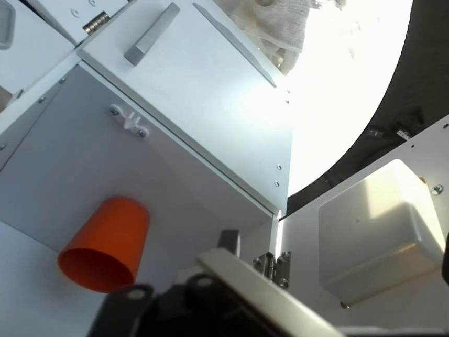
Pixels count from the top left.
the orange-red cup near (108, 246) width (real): 7 centimeters.
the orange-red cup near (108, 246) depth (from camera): 37 centimeters.
